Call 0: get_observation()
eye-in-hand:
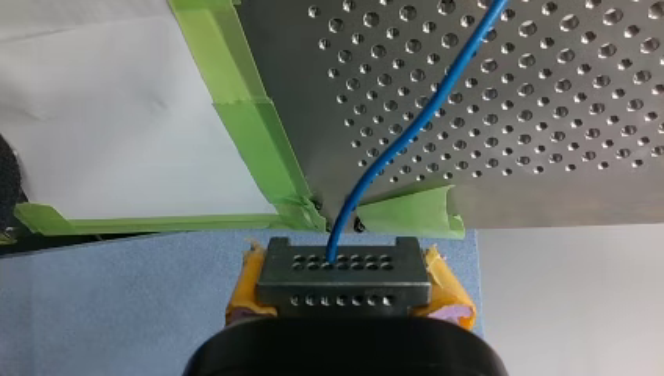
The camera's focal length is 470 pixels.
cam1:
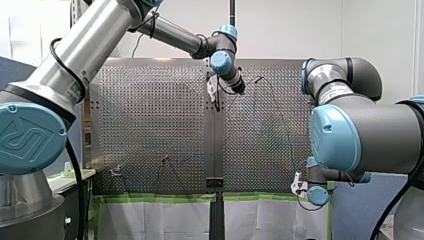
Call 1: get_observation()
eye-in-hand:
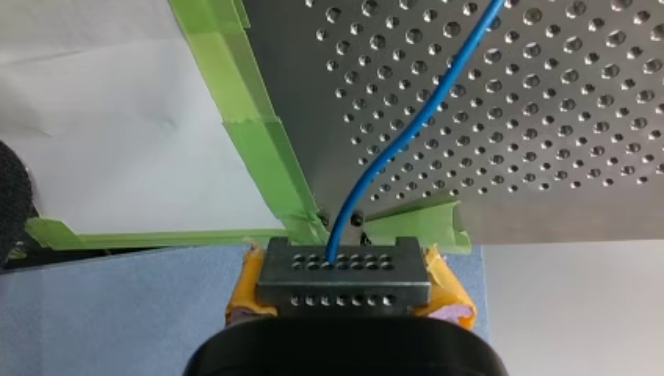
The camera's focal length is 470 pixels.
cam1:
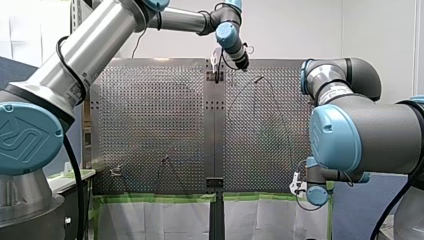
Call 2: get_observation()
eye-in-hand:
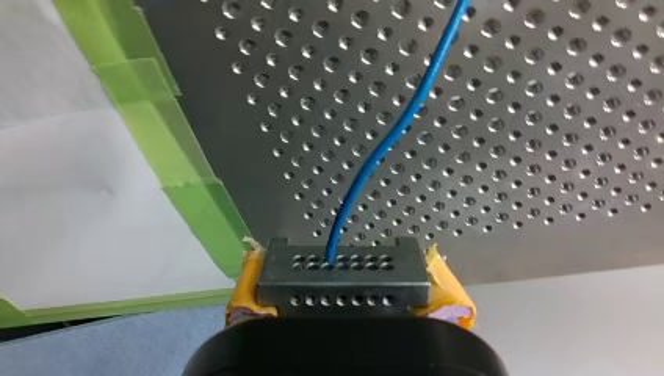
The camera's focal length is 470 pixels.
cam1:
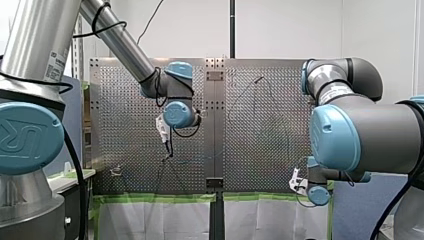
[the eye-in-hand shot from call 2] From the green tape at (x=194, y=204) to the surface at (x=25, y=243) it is 17 centimetres.
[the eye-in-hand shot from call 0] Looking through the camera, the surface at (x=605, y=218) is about 36 centimetres away.
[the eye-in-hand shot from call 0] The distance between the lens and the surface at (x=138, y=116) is 36 centimetres.
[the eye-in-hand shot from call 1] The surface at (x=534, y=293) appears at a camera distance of 73 centimetres.
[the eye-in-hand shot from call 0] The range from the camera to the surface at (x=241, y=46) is 29 centimetres.
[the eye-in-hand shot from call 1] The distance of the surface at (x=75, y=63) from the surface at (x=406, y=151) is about 23 centimetres.
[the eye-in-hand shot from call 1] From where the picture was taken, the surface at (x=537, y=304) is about 74 centimetres away.
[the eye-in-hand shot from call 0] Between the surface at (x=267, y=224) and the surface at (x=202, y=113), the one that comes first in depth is the surface at (x=202, y=113).
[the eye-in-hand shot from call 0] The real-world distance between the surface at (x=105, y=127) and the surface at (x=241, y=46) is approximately 15 centimetres.
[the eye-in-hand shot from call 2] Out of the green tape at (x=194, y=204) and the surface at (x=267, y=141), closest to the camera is the surface at (x=267, y=141).
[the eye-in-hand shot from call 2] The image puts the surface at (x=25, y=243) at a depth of 40 centimetres.
